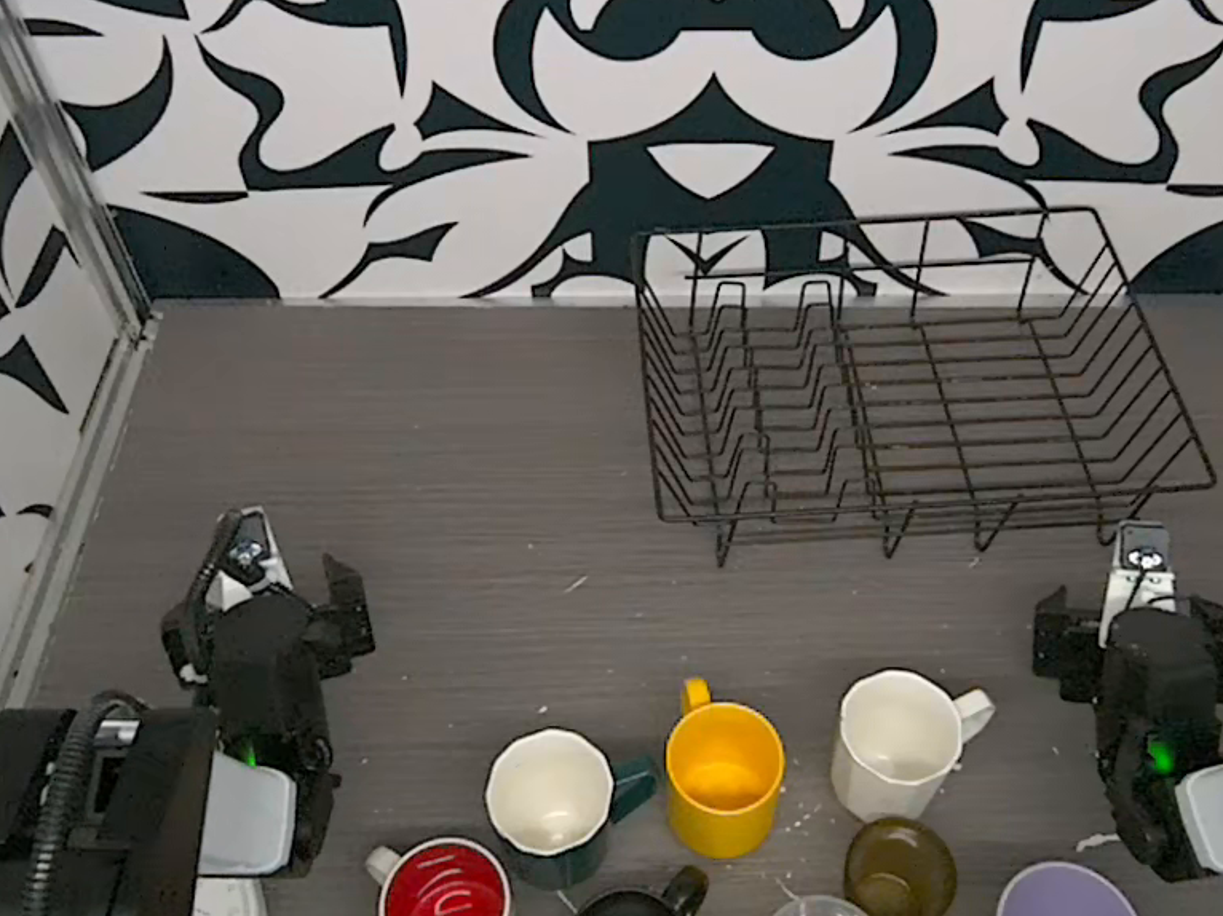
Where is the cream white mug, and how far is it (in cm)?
(899, 734), 88.8 cm
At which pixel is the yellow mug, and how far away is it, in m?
(724, 768), 0.902 m
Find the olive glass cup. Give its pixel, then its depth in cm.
(902, 875), 85.9 cm
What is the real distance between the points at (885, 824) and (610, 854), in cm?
20.5
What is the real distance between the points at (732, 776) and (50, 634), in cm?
60.0
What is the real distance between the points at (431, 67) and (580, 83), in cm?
13.3
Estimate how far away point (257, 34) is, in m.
1.035
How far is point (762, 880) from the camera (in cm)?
86.9
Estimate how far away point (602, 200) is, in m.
1.181
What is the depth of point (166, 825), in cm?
50.0
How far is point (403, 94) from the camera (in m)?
1.093
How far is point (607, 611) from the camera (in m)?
1.017
